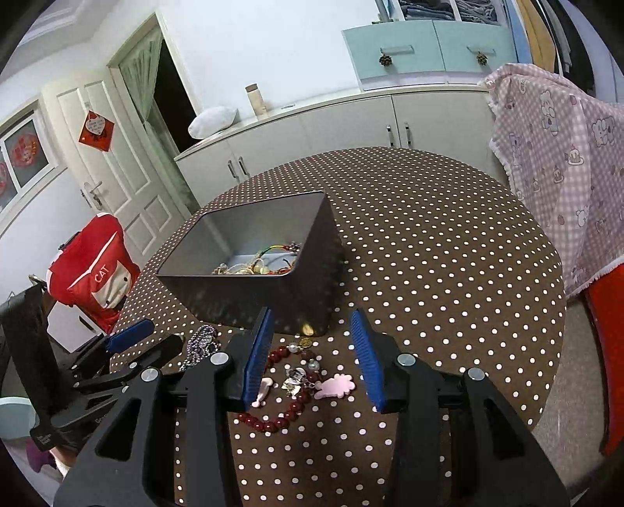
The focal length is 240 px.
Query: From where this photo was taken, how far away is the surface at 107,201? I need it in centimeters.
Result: approx. 129.1 cm
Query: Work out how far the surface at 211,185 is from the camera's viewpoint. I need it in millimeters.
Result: approx. 1206 mm
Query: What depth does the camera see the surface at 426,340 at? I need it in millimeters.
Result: approx. 141 mm
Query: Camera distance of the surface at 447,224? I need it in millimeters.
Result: approx. 212 mm
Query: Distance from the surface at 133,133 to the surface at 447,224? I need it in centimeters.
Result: approx. 244.1 cm
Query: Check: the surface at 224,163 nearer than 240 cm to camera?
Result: yes
